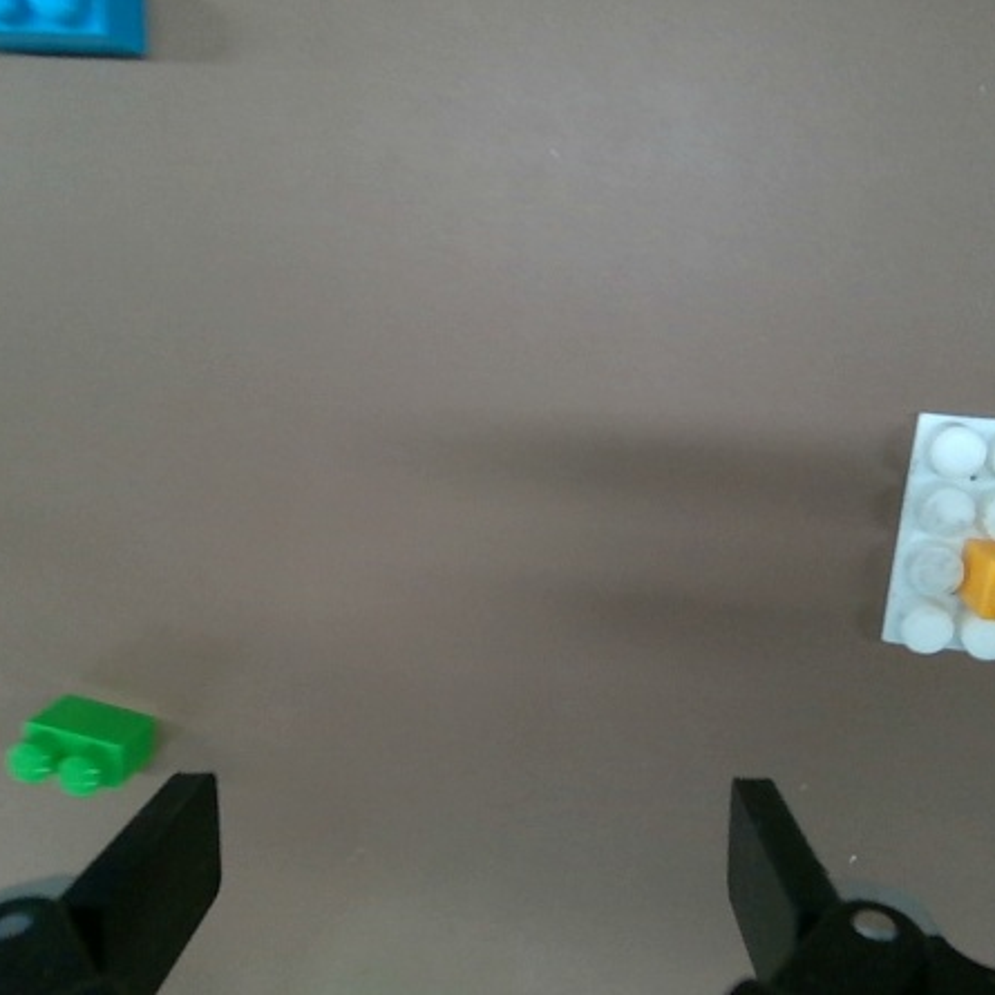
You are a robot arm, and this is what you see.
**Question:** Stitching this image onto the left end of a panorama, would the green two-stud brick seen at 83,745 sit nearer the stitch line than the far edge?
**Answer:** no

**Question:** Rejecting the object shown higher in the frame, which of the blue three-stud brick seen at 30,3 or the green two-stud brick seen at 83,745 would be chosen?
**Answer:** the green two-stud brick

